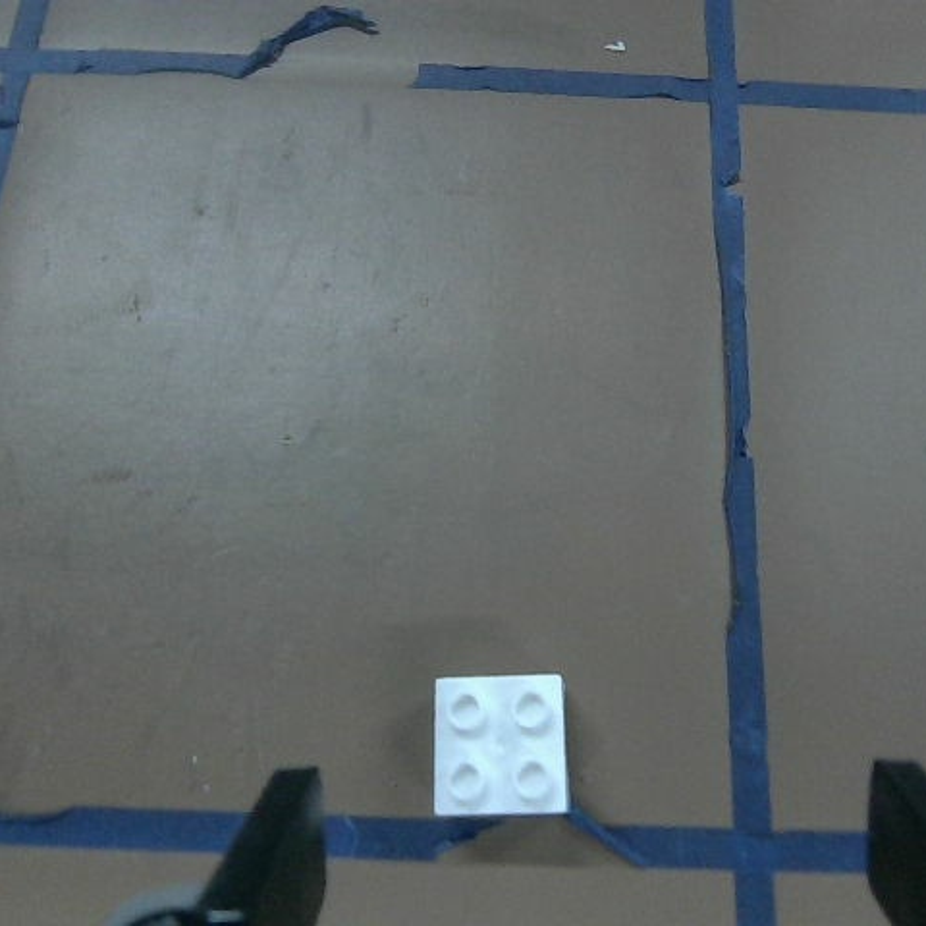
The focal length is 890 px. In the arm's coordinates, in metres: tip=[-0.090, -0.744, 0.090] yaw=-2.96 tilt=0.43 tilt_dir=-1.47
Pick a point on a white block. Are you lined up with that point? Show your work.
White block: at (502, 757)
Where the gripper would land: (569, 787)
Error right in the image: about -0.016 m
Error up in the image: about 0.007 m
Image right, in the arm's axes = (cos(yaw), sin(yaw)) = (cos(-2.96), sin(-2.96)) = (-0.984, -0.181)
Image up, in the arm's axes = (-sin(yaw), cos(yaw)) = (0.181, -0.984)
Move = error right * image right + error up * image up = -0.016 * (-0.984, -0.181) + 0.007 * (0.181, -0.984) = (0.017, -0.004) m
Target = tip + move = (-0.090, -0.744) + (0.017, -0.004) = (-0.073, -0.748) m
Length of the move = sqrt(0.017^2 + (-0.004)^2) = 0.017 m
Lined up (within 0.02 m)? 0.017 < 0.02, so yes
